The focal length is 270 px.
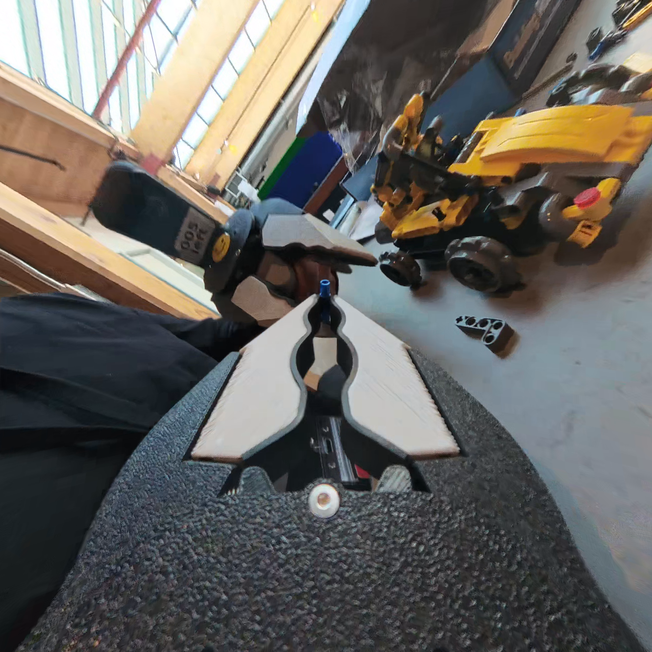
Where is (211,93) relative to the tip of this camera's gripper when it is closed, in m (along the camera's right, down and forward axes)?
(-2.075, -4.183, 4.786)

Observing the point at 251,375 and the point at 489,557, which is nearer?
the point at 489,557

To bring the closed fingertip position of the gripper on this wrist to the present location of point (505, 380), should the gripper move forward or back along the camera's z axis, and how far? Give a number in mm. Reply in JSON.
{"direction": "back", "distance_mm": 25}

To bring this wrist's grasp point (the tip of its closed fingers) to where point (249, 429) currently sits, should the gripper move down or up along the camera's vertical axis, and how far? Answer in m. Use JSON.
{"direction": "down", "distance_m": 0.040}

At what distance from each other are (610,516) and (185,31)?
575.7 cm

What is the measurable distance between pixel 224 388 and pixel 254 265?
0.159m

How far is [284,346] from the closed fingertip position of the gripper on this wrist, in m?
0.060

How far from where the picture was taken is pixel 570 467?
9.3 cm

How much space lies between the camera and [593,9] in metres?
0.256

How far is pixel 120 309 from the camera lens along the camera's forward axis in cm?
35.8

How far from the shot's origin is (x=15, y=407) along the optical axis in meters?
0.204

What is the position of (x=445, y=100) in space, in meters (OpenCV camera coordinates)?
(0.131, -0.249, 0.302)

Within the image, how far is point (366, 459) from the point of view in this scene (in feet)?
0.236

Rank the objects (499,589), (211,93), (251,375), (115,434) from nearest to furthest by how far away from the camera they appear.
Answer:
(499,589) → (251,375) → (115,434) → (211,93)

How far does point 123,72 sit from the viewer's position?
3.976 metres

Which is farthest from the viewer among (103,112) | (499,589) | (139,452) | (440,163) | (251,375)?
(103,112)

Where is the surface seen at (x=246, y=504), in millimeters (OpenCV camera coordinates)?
(-15, 33, 51)

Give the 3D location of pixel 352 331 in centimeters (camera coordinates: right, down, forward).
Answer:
(1.1, 0.2, 10.7)

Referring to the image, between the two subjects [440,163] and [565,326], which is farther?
[440,163]

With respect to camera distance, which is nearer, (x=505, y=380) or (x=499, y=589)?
(x=499, y=589)

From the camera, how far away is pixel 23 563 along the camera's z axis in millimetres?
153

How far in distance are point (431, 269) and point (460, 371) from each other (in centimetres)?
10.8

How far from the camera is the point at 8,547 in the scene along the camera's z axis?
0.502 feet

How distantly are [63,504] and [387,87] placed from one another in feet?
1.997

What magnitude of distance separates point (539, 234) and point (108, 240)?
4884mm

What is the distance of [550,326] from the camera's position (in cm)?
12.5
